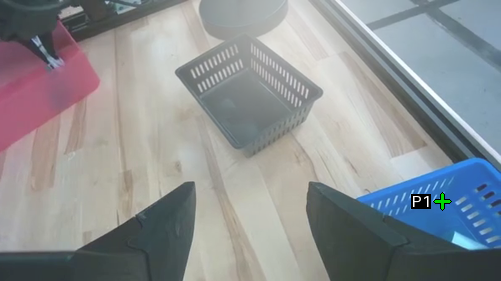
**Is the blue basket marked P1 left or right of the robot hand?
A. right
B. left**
A

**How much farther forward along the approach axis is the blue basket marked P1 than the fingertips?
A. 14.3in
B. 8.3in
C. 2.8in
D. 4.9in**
D

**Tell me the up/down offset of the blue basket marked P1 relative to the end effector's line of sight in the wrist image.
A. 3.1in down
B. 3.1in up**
A

